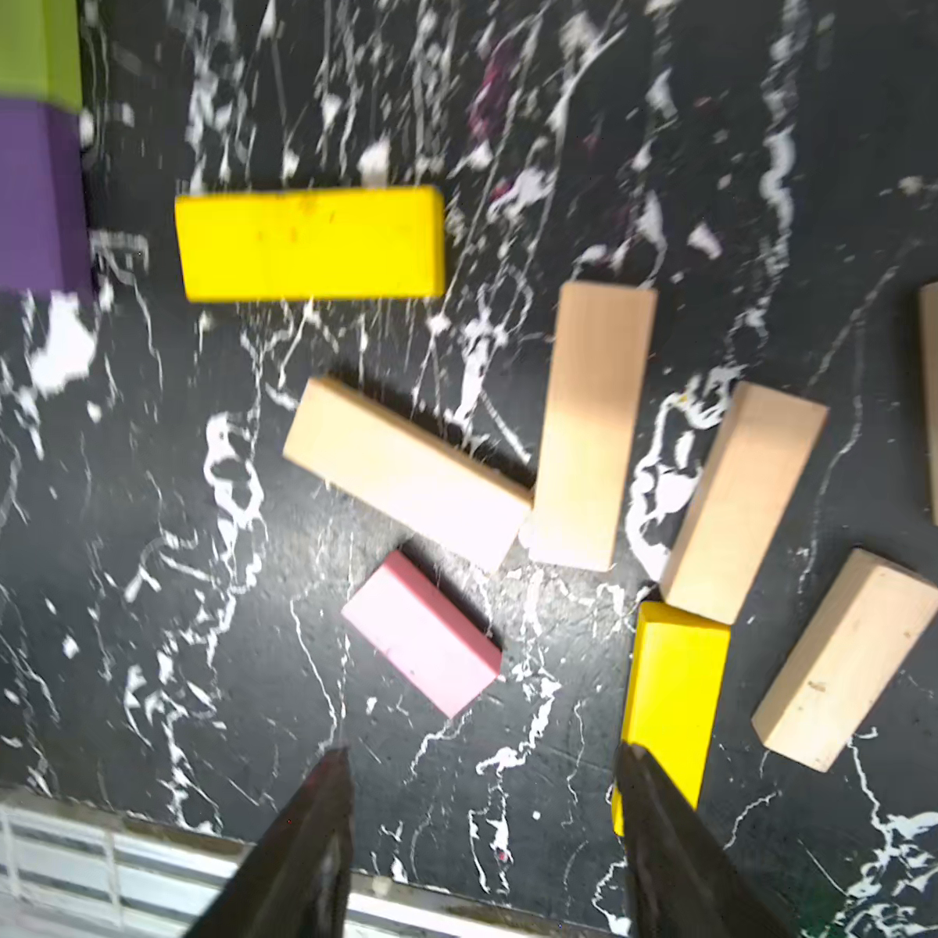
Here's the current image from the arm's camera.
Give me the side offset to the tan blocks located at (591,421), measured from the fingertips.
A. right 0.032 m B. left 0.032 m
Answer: A. right 0.032 m
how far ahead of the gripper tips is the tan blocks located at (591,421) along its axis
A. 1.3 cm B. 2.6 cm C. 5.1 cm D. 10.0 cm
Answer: D. 10.0 cm
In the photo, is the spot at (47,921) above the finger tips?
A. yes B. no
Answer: B. no
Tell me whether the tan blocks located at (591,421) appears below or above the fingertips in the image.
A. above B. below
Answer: A. above
